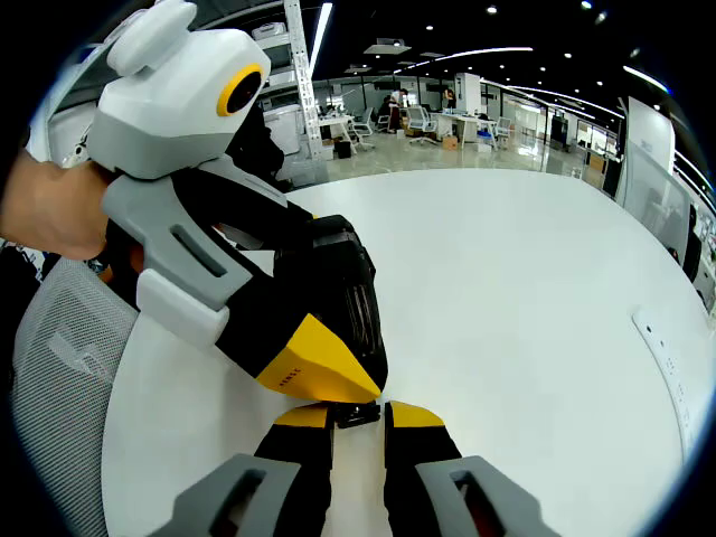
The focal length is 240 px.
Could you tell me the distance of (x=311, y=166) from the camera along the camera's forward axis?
903 millimetres

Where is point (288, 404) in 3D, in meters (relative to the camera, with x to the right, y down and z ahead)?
(-0.046, 0.076, 0.134)

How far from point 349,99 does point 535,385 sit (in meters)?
6.188

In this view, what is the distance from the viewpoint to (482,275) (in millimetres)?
201

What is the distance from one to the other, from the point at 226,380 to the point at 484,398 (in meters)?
0.179

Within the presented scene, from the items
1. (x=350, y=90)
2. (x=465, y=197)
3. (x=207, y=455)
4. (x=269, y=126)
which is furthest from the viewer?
(x=350, y=90)

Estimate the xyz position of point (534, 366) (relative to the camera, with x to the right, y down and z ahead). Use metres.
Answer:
(0.122, 0.056, 0.126)

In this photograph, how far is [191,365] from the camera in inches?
6.20

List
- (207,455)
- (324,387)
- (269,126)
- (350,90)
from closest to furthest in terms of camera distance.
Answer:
(324,387)
(207,455)
(269,126)
(350,90)

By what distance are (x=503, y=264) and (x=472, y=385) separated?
14.0 centimetres

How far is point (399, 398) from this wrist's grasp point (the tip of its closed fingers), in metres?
0.023

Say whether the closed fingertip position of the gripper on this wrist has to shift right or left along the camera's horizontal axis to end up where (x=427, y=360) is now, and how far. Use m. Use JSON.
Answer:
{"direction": "right", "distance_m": 0.042}

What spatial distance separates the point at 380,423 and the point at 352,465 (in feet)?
0.102

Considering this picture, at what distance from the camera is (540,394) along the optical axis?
4.35 inches

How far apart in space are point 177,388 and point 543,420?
269 mm

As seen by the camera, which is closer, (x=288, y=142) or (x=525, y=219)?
(x=525, y=219)

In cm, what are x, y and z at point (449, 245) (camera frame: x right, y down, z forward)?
(9.8, -4.5, 24.4)

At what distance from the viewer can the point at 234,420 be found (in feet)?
0.408

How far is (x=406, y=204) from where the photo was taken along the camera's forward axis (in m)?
0.334

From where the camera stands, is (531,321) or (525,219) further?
(525,219)

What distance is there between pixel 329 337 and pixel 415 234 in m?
0.216

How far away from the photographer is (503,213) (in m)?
0.293

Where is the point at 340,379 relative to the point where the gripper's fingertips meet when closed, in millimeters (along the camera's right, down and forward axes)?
(-11, -28, -45)

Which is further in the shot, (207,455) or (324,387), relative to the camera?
(207,455)

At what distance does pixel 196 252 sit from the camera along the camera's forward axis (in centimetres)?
6.5

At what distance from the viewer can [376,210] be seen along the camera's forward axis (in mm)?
327

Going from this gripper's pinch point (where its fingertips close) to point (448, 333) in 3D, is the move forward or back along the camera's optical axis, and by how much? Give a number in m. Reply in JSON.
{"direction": "forward", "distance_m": 0.037}
